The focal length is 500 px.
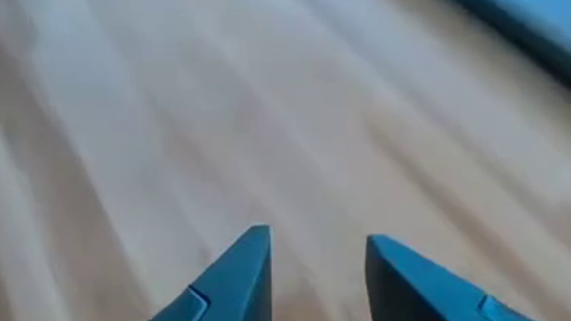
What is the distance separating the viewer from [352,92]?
14.70 inches

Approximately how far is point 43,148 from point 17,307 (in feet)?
0.389

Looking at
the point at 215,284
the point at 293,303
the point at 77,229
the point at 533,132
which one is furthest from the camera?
the point at 533,132

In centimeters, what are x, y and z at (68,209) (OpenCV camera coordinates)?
(-14.4, 3.3, 32.8)

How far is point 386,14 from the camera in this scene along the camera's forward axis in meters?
0.420

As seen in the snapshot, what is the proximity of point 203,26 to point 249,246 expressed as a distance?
360mm

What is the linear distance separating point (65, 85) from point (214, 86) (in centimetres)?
12.0

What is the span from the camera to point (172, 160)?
1.137 ft

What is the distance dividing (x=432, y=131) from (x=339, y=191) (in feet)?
0.269

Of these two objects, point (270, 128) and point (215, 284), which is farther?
point (270, 128)

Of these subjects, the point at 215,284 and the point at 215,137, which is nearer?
the point at 215,284

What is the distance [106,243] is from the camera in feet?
1.025

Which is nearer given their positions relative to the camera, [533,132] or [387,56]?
[533,132]

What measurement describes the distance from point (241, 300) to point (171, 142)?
296 millimetres

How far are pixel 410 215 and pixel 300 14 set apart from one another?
0.678ft

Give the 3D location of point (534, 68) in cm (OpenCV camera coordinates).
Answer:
(18.9, -7.0, 37.7)

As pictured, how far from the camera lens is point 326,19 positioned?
0.421 meters

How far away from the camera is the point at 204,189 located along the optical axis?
1.087 feet

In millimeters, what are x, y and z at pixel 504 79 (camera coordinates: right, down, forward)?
(164, -61, 373)

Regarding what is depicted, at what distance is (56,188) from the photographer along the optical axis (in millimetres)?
338

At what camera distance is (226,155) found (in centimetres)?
34.6

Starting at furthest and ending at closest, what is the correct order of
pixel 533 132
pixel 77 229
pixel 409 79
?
pixel 409 79 → pixel 533 132 → pixel 77 229

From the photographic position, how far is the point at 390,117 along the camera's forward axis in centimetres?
35.8
